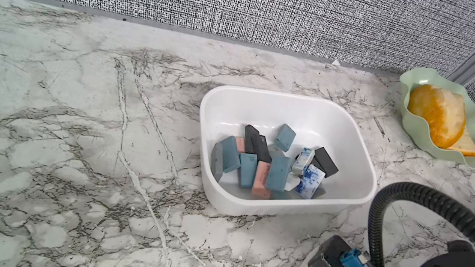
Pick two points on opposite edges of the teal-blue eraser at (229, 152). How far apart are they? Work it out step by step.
True span ~ 4.4 cm
Edge pixels: (228, 137), (231, 170)
Apparent span = sqrt((231 - 228)**2 + (170 - 137)**2) = 33 px
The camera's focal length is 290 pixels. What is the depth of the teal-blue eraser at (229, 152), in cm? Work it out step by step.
Depth = focal length * true span / apparent span = 290 * 4.4 / 33 = 38.7 cm
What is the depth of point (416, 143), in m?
0.56
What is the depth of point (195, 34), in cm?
51.6
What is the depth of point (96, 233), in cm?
30.3
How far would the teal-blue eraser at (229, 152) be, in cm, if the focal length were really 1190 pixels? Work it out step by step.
Depth = focal length * true span / apparent span = 1190 * 4.4 / 33 = 158.7 cm
